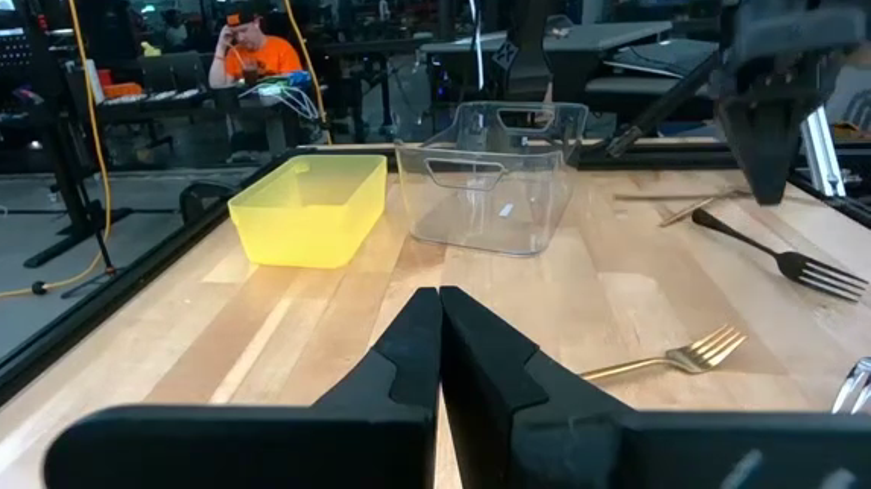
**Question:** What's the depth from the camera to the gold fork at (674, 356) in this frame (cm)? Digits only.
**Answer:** 33.6

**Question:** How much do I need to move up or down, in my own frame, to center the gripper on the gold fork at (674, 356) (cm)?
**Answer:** 14.7 down

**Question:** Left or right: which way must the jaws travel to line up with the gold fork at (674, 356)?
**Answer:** right

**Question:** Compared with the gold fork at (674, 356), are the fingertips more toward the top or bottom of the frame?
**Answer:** top

